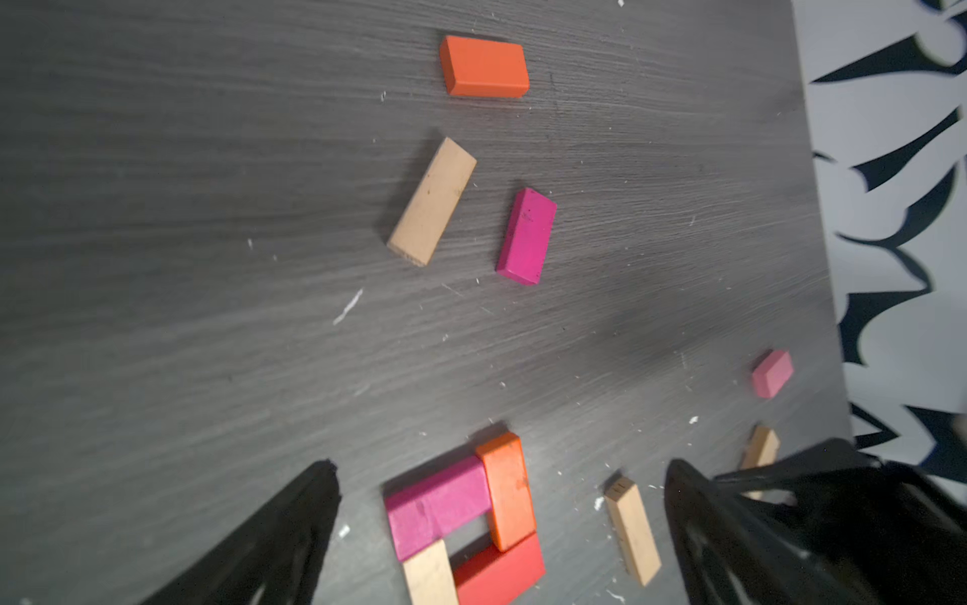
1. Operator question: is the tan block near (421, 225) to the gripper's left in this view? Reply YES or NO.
YES.
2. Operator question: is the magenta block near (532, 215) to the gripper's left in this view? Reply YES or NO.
NO.
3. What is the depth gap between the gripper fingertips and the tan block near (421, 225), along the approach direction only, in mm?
About 133mm.
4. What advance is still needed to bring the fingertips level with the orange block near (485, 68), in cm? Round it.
About 20cm.
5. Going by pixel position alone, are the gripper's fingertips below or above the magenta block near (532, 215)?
Below.
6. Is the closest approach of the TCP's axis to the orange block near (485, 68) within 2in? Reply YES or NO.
NO.
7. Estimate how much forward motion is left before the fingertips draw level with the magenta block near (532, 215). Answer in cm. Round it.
About 17cm.
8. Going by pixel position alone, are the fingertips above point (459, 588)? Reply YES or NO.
YES.
